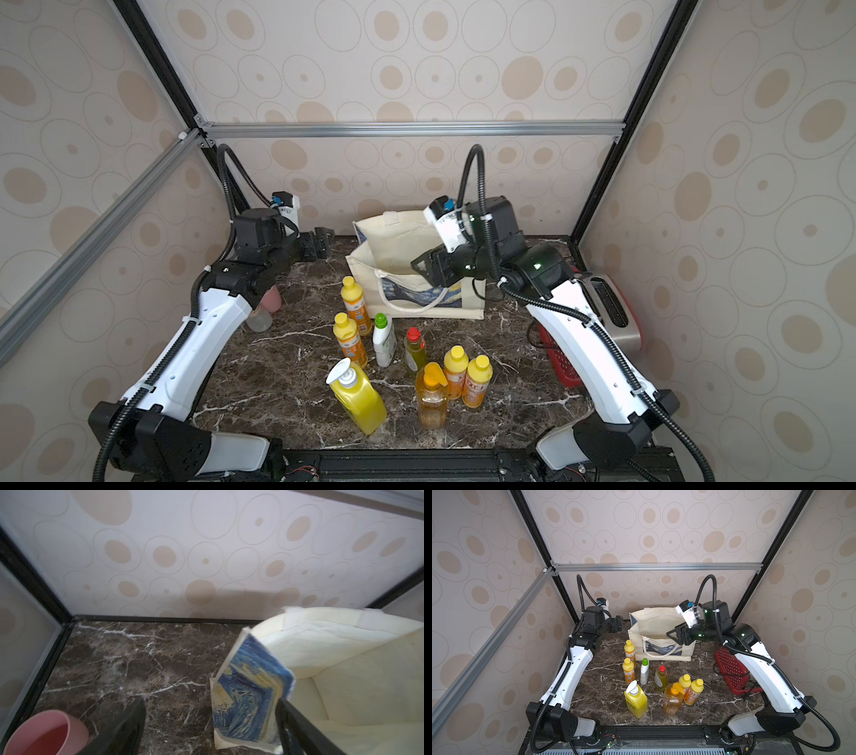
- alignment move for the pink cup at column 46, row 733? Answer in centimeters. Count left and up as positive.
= [29.6, -20.0]
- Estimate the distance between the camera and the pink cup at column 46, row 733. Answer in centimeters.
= 26.6
